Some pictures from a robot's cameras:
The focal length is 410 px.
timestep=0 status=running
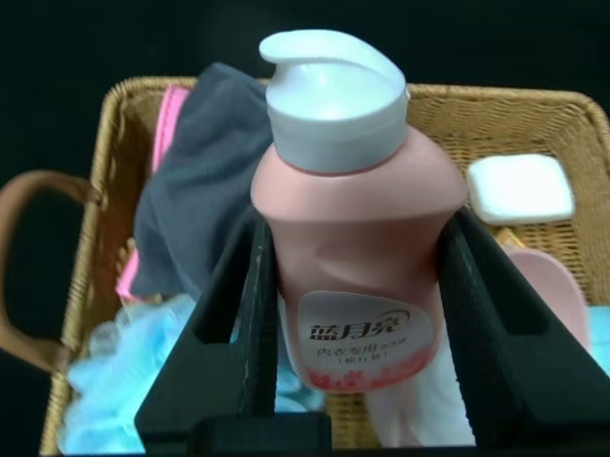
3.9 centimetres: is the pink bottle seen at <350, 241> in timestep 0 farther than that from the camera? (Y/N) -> Y
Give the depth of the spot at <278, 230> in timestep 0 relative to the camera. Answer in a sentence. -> The depth is 9.9 centimetres.
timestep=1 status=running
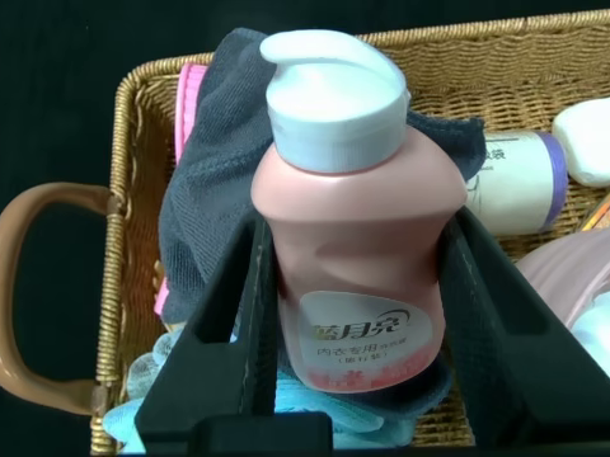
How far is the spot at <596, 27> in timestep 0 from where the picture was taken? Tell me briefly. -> Roughly 45.2 centimetres from the viewpoint.
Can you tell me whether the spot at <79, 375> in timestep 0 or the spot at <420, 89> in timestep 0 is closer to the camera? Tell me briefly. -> The spot at <79, 375> in timestep 0, I think.
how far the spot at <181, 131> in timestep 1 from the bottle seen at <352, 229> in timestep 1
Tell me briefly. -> approx 16.2 centimetres
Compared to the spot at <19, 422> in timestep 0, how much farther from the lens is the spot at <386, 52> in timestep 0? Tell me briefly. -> Roughly 13.0 centimetres.
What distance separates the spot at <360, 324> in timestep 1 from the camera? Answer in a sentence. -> That's 11.1 centimetres.
